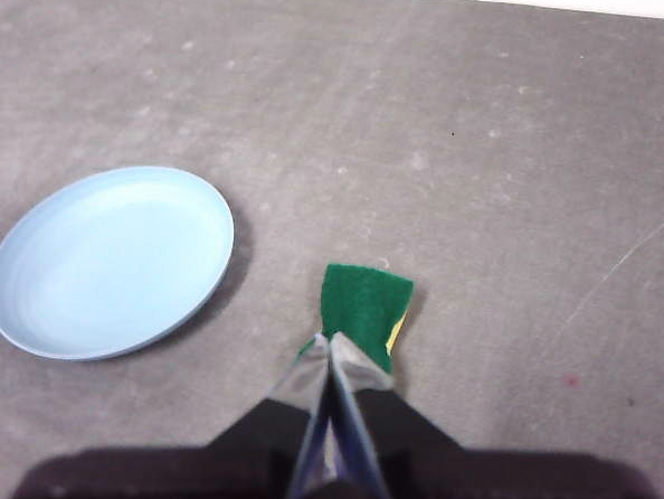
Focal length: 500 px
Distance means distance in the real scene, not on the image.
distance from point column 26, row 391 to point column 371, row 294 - 0.265 meters
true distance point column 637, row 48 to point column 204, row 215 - 0.534 meters
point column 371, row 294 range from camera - 0.362 meters
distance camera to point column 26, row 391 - 0.374 meters
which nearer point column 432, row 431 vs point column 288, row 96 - Point column 432, row 431
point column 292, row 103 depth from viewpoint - 0.579 meters
